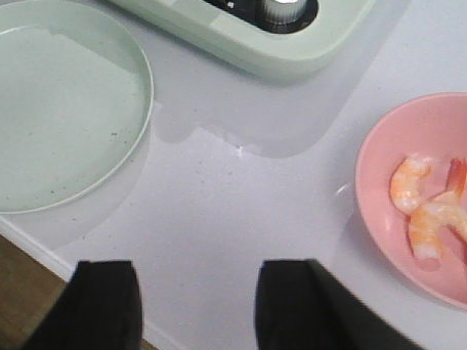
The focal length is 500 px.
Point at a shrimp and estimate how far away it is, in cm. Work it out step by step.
Location: (413, 169)
Edge pixels: (401, 212), (414, 159)
Span in pixels = √((414 - 401)² + (212 - 159)²) = 55 px
Actual span ≈ 3.6 cm
Distance = focal length × actual span / span in pixels = 500 × 3.6 / 55 = 32.7 cm
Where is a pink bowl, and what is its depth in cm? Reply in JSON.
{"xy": [438, 127], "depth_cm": 33.0}
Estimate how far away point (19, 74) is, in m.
0.402
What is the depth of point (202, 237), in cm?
34.3
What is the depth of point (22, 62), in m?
0.407
